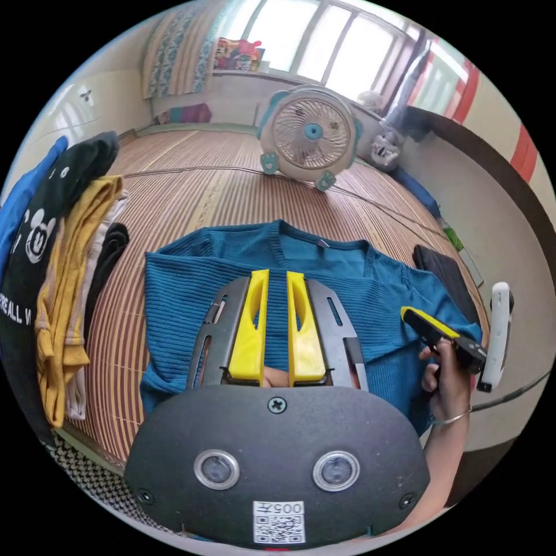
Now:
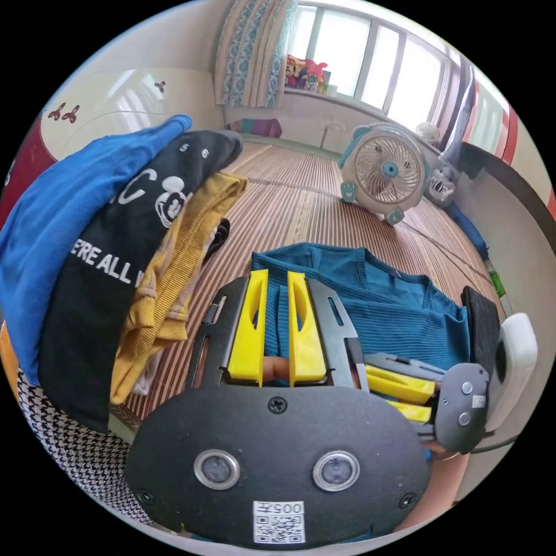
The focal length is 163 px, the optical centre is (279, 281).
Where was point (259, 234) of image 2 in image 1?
[158, 230]
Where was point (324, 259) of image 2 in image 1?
[229, 243]
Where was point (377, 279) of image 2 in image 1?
[299, 253]
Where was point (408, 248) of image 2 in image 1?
[342, 214]
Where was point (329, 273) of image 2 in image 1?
[236, 257]
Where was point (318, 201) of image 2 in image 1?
[233, 179]
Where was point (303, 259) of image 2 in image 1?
[202, 247]
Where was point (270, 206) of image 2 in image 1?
[176, 195]
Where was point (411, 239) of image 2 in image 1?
[347, 204]
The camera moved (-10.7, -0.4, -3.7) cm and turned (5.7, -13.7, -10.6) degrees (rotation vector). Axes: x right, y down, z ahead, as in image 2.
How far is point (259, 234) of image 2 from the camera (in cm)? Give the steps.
Same point in image 1: (158, 230)
Lens distortion: too large to triangulate
Estimated depth ≈ 36.6 cm
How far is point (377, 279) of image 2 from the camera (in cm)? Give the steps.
Same point in image 1: (299, 253)
Lens distortion: too large to triangulate
Estimated depth ≈ 34.5 cm
